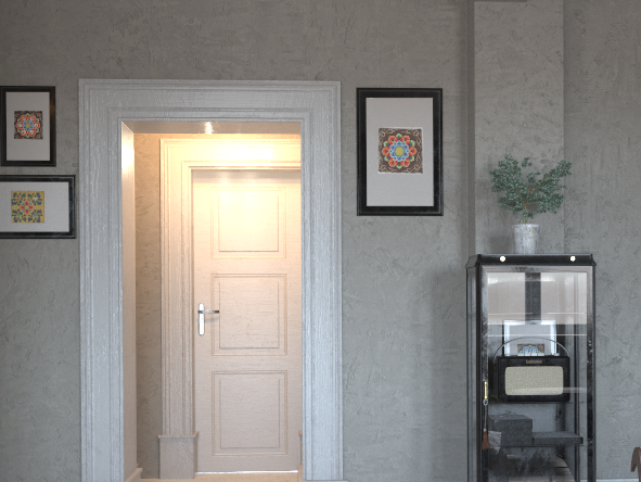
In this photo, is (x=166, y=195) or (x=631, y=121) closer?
(x=631, y=121)

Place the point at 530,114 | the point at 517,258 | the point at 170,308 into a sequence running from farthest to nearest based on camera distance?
the point at 170,308 → the point at 530,114 → the point at 517,258

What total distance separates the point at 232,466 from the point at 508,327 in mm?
3168

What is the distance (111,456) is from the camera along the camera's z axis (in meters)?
4.96

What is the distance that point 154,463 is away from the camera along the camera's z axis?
6.76 meters

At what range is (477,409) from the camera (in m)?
4.44

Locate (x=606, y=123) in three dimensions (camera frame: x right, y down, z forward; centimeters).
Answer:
(154, -63, 515)

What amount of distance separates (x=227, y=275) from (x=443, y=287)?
2.36 m

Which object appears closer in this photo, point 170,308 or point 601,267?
point 601,267

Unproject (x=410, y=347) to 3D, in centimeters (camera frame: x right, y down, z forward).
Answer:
(48, 57, 505)

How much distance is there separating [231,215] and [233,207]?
6 centimetres

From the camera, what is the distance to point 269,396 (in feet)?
22.9

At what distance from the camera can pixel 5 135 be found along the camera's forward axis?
16.6 feet

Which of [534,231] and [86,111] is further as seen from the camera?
[86,111]

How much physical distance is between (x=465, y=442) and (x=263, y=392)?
2.29 metres

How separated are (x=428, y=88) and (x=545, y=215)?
0.91m

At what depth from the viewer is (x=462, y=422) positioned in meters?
5.04

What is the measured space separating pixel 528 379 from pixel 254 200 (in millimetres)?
3150

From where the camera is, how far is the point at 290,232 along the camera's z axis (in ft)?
23.2

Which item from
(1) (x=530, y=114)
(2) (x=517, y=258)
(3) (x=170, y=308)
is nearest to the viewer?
(2) (x=517, y=258)

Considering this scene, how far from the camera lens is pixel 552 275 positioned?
447 centimetres

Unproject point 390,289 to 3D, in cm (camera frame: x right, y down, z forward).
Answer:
(37, 26, 507)

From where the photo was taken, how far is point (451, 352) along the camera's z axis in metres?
5.06
